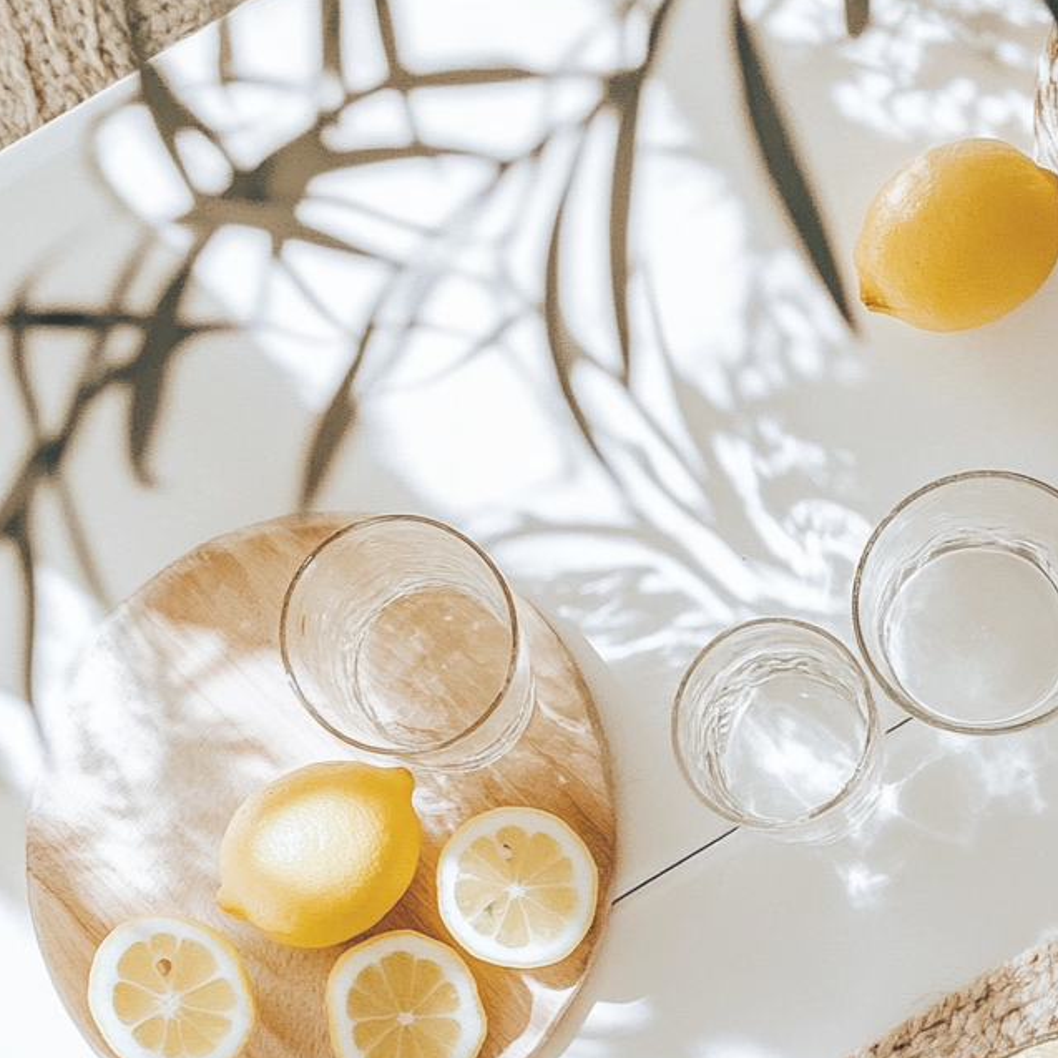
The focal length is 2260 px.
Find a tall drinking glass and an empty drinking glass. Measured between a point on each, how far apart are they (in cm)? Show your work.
Tall drinking glass: at (409, 645), depth ≈ 74.7 cm
Empty drinking glass: at (778, 729), depth ≈ 75.8 cm
Difference in the image plane ≈ 12.5 cm
Depth difference = 75.8 - 74.7 = 1.1 cm
Straight-line distance = sqrt(difference in the image plane^2 + depth difference^2) = sqrt(12.5^2 + 1.1^2) = 12.5 cm
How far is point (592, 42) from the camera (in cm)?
76.6
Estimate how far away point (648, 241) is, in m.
0.767
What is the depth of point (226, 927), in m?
0.741
